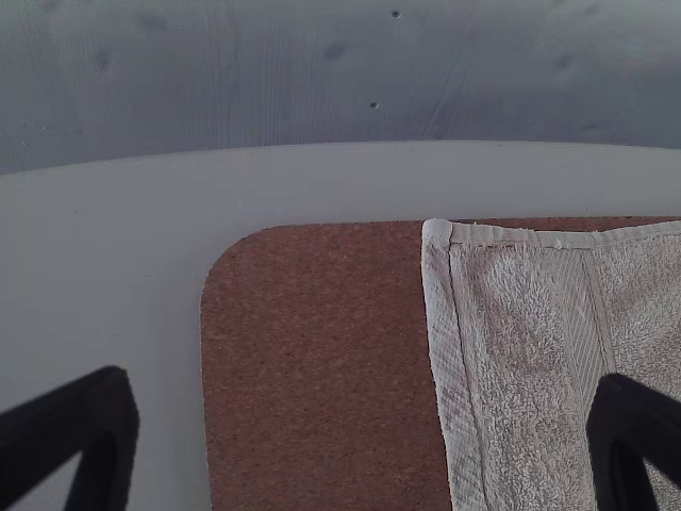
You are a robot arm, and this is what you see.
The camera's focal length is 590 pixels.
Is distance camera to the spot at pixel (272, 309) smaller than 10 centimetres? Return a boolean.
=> False
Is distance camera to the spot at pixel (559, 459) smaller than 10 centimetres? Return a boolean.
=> False
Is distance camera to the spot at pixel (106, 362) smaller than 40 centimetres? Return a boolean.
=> True
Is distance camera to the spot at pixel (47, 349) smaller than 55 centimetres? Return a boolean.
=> True
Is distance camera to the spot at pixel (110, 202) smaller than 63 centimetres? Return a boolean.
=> True
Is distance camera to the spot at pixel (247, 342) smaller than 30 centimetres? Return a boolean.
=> True
